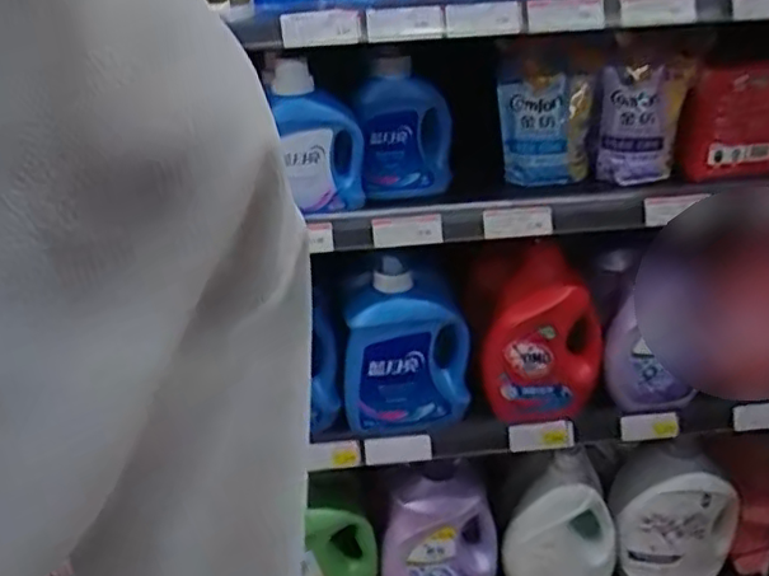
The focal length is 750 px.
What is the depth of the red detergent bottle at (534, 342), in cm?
117.5
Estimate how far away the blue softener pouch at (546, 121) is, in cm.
111.3
